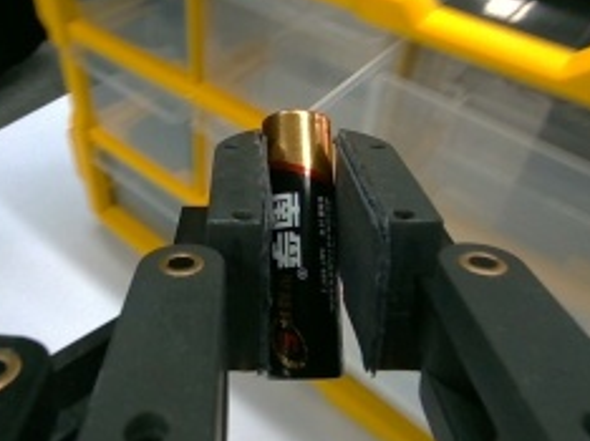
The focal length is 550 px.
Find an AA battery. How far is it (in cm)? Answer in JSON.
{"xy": [303, 296], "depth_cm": 9.5}
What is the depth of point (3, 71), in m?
1.540
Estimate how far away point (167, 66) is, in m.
0.341
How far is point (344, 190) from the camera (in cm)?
9.6
